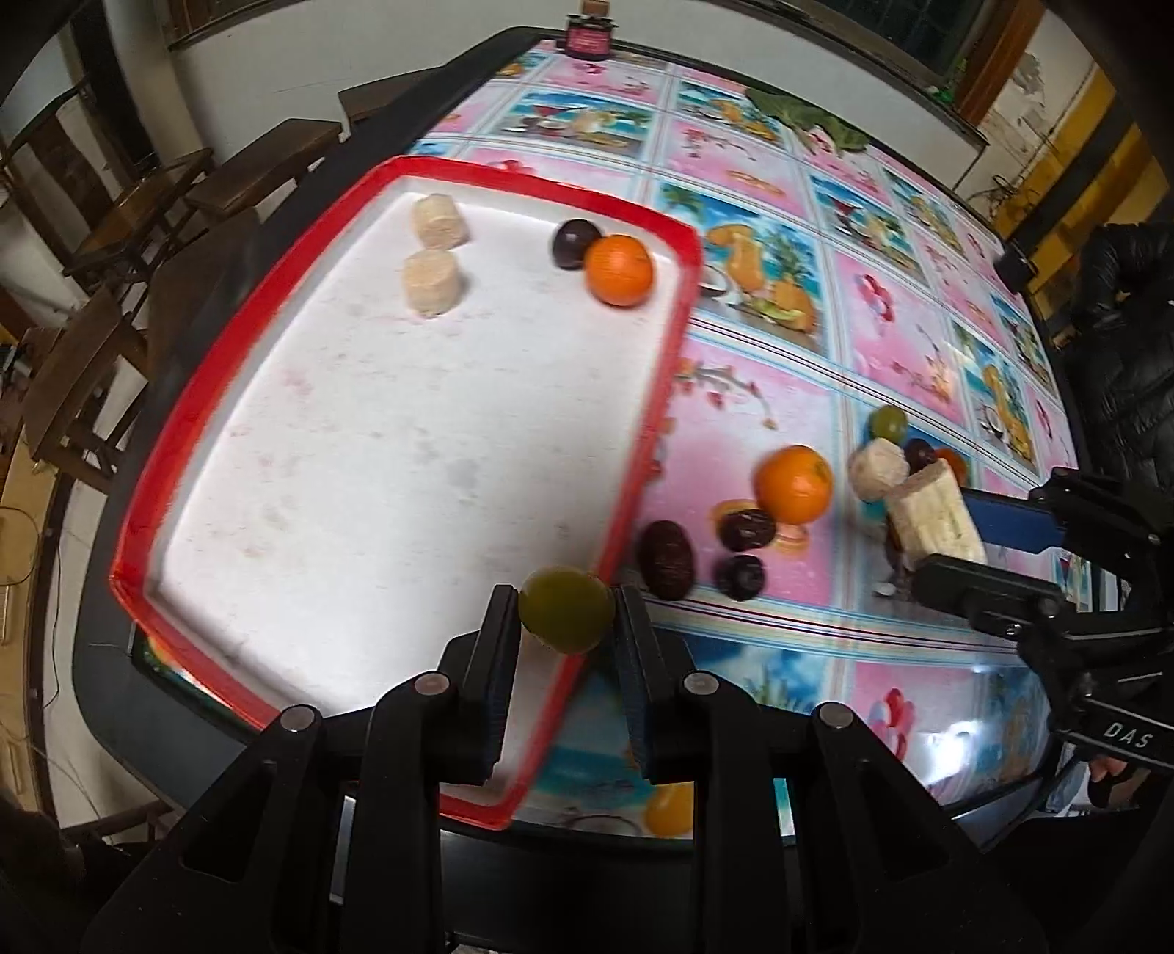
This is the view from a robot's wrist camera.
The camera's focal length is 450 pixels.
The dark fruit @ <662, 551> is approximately 22 millimeters in width.
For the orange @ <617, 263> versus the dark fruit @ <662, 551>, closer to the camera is the dark fruit.
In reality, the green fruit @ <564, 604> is 24 millimeters wide.
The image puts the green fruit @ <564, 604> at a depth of 112 millimeters.
